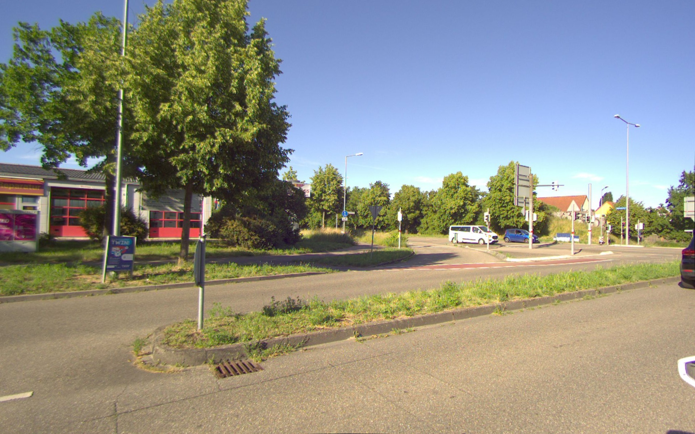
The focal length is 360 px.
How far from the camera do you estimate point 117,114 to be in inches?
380

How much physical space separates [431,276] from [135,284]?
841 cm

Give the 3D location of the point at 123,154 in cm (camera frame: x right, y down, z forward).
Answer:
(-712, -196, 1117)

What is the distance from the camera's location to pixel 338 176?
40398 millimetres

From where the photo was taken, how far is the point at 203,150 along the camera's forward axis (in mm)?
9976

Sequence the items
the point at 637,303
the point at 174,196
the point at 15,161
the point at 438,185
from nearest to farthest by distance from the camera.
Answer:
1. the point at 637,303
2. the point at 174,196
3. the point at 15,161
4. the point at 438,185

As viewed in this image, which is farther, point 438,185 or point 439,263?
point 438,185

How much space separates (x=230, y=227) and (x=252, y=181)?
827 centimetres

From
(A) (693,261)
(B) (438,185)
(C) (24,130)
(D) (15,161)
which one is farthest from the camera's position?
(B) (438,185)

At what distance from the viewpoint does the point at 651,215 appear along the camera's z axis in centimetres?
6416

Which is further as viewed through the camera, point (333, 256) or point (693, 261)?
point (333, 256)

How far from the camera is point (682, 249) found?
9.39 m

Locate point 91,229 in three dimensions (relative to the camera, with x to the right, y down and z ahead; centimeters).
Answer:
(-1232, 45, 1698)

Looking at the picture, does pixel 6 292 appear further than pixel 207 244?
No

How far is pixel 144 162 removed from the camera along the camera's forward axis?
38.3 feet

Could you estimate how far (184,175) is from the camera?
10.9 meters

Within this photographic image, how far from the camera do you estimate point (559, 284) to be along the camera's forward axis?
329 inches

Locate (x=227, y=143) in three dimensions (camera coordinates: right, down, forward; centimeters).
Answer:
(-344, -206, 997)

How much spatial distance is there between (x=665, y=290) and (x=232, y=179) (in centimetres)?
1293

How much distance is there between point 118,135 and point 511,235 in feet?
132

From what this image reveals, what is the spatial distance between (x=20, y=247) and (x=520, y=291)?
1802cm

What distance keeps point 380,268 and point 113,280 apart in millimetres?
8823

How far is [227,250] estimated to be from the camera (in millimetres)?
17885
